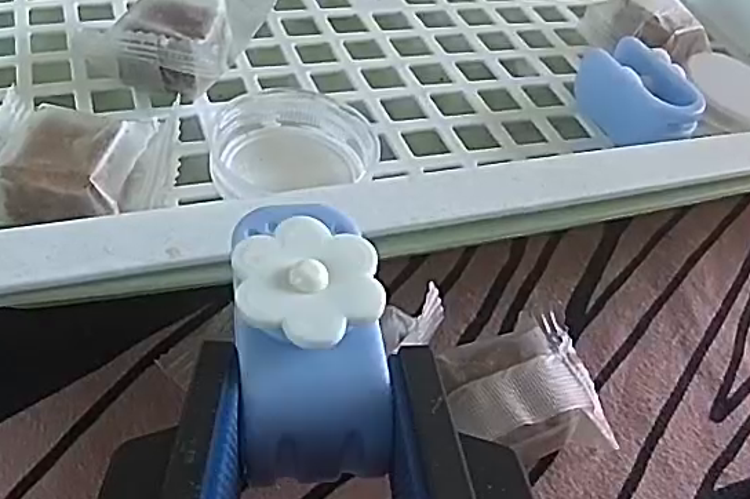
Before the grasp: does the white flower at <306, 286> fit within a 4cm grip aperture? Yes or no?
yes

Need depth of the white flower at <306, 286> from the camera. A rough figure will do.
12cm

